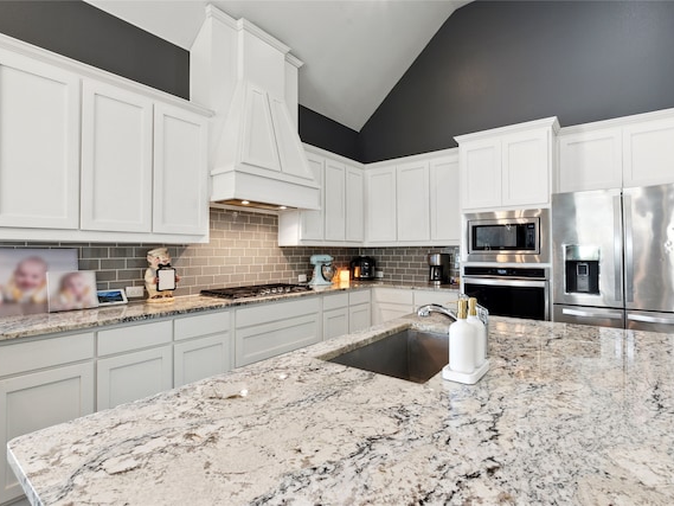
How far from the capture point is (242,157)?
275cm

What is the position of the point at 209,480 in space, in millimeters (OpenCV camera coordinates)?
(-210, 374, 606)

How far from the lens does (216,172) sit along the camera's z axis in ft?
9.16

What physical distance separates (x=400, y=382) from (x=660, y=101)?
12.3 ft

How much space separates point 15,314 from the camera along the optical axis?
212 cm

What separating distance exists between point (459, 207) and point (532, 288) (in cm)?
113

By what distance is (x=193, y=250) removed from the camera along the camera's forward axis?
9.98ft

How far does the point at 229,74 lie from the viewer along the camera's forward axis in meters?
3.01

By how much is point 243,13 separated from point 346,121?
191 centimetres

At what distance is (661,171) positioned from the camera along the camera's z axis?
286cm

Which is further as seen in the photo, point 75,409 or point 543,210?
point 543,210

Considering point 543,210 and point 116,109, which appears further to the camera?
point 543,210

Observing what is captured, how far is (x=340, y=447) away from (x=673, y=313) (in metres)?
2.83

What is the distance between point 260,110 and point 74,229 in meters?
1.65

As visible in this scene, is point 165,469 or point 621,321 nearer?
point 165,469

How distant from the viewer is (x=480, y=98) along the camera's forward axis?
4.06 meters

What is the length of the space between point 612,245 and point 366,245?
2437 mm

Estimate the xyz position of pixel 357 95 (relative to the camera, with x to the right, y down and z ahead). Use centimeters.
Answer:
(25, -193, 448)

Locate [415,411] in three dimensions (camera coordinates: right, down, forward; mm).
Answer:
(182, 368, 844)

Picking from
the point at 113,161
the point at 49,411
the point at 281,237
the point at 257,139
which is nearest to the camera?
the point at 49,411

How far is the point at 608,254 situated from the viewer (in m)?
2.63

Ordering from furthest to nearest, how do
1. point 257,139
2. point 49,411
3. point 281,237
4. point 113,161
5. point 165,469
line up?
point 281,237, point 257,139, point 113,161, point 49,411, point 165,469

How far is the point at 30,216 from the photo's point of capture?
195 centimetres
